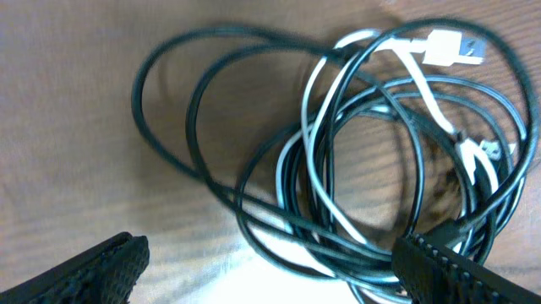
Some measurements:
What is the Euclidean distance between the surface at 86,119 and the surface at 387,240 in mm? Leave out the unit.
195
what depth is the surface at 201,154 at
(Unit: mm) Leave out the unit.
162
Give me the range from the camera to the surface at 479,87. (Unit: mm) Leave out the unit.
176
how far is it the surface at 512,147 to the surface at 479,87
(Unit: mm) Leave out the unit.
47
